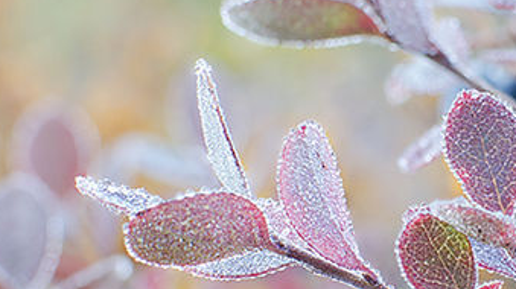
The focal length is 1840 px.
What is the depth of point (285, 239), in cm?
15.6
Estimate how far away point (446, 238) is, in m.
0.155
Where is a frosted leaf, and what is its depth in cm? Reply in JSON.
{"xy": [299, 19], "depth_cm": 17.6}
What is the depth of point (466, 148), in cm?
15.6
